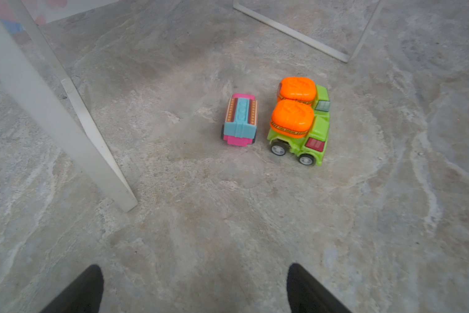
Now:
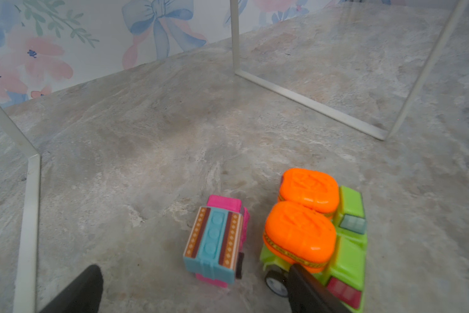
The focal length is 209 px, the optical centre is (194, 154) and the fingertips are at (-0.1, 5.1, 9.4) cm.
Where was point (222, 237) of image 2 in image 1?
[248, 111]
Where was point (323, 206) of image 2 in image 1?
[307, 96]
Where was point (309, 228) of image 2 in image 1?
[299, 113]
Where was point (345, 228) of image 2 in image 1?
[319, 110]
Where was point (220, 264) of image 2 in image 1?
[249, 123]
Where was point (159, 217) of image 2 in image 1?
[191, 116]
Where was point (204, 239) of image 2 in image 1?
[236, 113]
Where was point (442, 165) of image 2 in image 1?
[379, 77]
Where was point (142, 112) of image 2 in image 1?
[153, 41]
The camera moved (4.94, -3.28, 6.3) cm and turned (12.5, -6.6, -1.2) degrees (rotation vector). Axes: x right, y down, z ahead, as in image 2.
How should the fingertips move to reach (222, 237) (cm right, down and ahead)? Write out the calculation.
Same point in image 1: (248, 111)
Lens distortion: small, but non-square pixels can throw off triangulation
Estimated depth ≈ 10.4 cm
Right of the camera ≈ 1.4 cm
Down from the camera ≈ 3.9 cm
Offset = (right, down, depth) − fingertips = (1.4, 3.9, 10.4) − (-0.1, 5.1, 9.4) = (1.5, -1.2, 1.0) cm
If I closed now, would that point be between the fingertips? maybe
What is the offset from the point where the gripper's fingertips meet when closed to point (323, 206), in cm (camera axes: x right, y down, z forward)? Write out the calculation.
Same point in image 1: (307, 96)
Lens distortion: small, but non-square pixels can throw off triangulation
Estimated depth ≈ 10.5 cm
Right of the camera ≈ 6.5 cm
Down from the camera ≈ 2.4 cm
Offset = (right, down, depth) − fingertips = (6.5, 2.4, 10.5) − (-0.1, 5.1, 9.4) = (6.6, -2.7, 1.1) cm
If I closed now, would that point be between the fingertips? no
